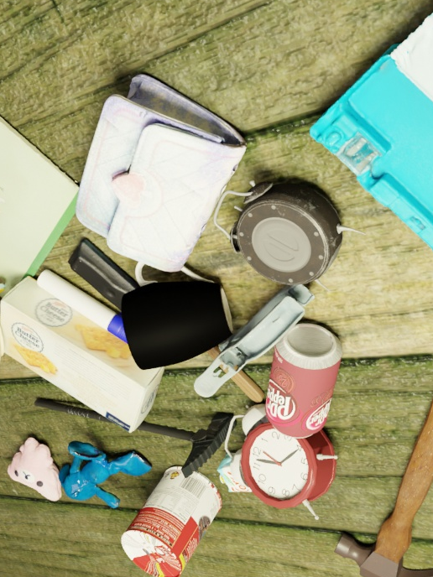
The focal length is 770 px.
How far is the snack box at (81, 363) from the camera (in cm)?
94.1
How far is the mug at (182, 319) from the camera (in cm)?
79.4
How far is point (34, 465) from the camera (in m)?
1.150
